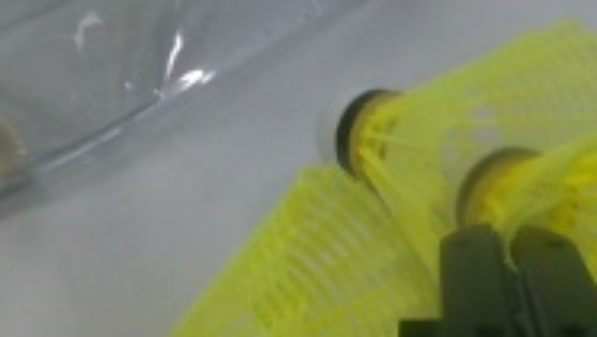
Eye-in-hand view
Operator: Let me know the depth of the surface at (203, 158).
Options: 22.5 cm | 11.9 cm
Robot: 22.5 cm
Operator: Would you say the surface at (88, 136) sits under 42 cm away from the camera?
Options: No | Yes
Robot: Yes
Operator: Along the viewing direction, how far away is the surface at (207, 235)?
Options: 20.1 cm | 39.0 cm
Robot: 20.1 cm
